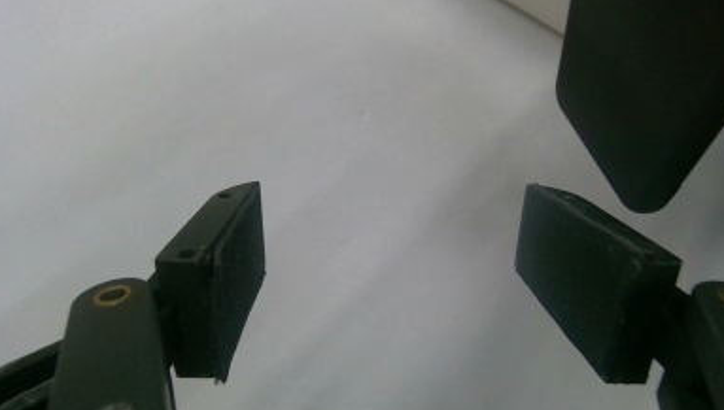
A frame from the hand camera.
At what distance from the camera does the case located at (647, 72) appear? Answer: Approximately 14.5 cm.
Which is further into the scene, the spot at pixel (382, 263) or the spot at pixel (320, 97)? Answer: The spot at pixel (320, 97).
i need the depth for the spot at pixel (447, 10) Answer: Approximately 30.0 cm.
Please report the distance between the lens and the spot at pixel (447, 401). Answer: Approximately 17.5 cm.
